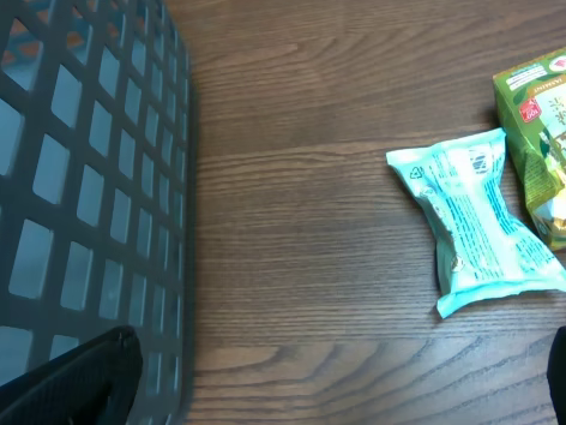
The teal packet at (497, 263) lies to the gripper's right.
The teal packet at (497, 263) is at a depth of 23.7 centimeters.
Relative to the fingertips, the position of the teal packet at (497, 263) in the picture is higher.
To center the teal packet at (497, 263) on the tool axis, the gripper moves 9.8 centimeters right and 6.2 centimeters down.
